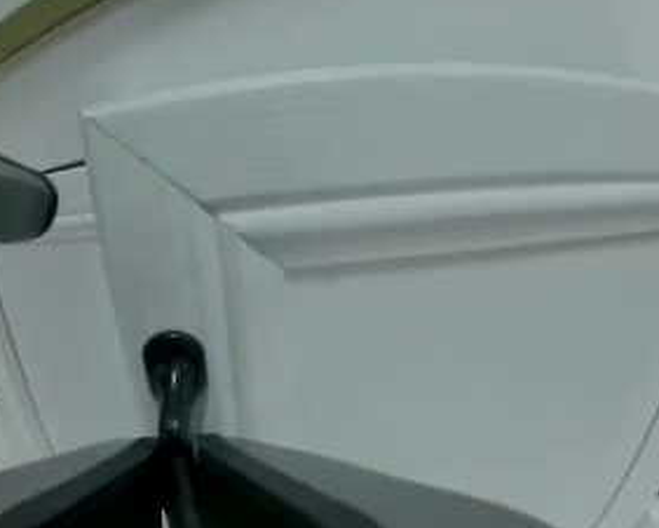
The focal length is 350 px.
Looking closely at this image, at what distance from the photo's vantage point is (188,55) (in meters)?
0.151

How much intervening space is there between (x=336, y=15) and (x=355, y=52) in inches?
0.73

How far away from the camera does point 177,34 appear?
0.148 meters

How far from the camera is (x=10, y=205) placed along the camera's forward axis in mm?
75

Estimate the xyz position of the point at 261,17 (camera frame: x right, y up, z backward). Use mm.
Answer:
(-22, 112, -144)

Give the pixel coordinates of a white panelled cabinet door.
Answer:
[479, 303]

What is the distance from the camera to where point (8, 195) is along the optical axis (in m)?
0.074

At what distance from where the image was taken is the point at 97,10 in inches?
5.65

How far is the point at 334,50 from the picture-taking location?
5.78 inches

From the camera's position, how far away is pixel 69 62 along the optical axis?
0.154 meters

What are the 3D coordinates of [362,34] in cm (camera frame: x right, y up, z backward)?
(2.0, 9.6, -14.4)

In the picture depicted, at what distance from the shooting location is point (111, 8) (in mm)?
143
